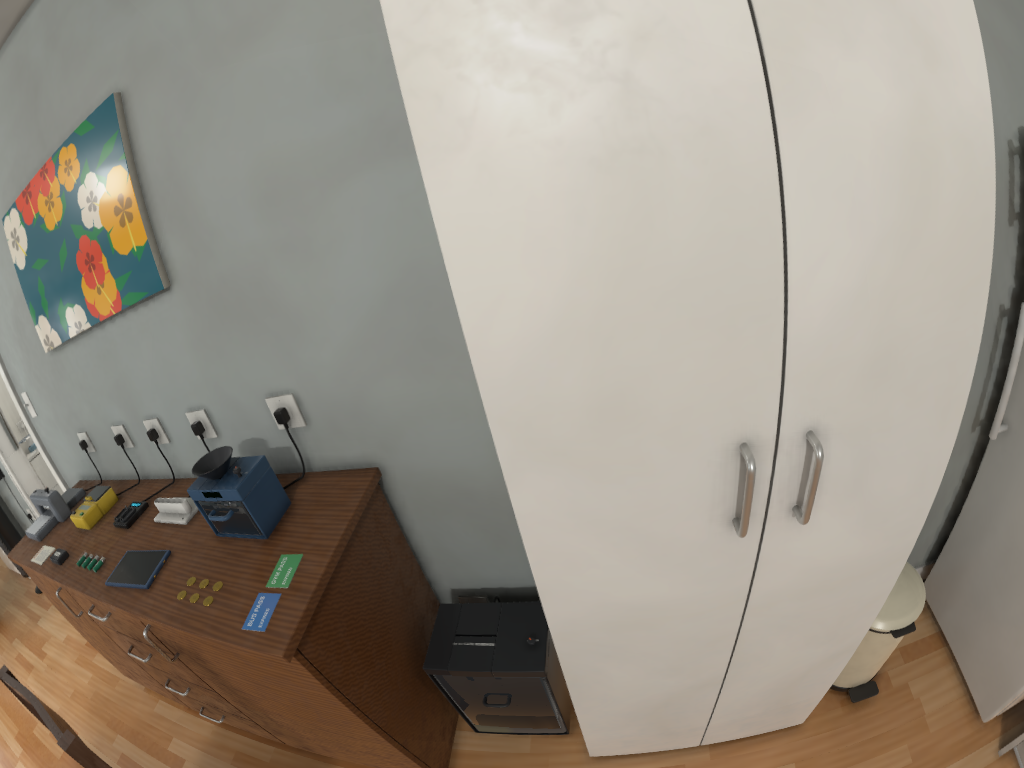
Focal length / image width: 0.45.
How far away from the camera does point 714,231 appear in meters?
0.34

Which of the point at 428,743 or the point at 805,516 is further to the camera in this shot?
the point at 428,743

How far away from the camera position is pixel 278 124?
0.66 meters

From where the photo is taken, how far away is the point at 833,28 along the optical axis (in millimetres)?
237

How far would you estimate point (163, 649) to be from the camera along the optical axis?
30.34 inches

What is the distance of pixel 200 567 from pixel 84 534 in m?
0.69

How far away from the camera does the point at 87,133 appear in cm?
63.7

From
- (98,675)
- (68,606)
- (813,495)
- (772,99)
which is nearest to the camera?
(772,99)

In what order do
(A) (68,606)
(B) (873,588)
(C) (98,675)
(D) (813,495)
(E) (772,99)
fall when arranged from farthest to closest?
(C) (98,675), (A) (68,606), (B) (873,588), (D) (813,495), (E) (772,99)

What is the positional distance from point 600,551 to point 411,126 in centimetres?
49.6

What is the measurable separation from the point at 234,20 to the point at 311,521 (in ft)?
3.34

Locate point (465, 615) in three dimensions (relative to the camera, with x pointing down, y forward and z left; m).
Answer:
(0.560, 1.012, 0.113)

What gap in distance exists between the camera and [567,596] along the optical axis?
0.57 metres

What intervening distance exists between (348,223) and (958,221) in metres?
0.88

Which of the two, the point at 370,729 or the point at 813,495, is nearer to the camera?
the point at 813,495

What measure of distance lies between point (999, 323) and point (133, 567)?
2143 millimetres

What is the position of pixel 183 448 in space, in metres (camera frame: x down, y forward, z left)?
(0.184, 1.072, 0.940)

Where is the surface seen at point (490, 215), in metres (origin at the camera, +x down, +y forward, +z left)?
(-0.138, 0.359, 0.018)

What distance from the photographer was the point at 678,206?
33.8 cm

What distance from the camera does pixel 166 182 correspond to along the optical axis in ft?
2.37

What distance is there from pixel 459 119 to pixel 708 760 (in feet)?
4.70

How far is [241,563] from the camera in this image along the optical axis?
2.502 ft

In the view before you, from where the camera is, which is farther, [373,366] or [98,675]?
[98,675]
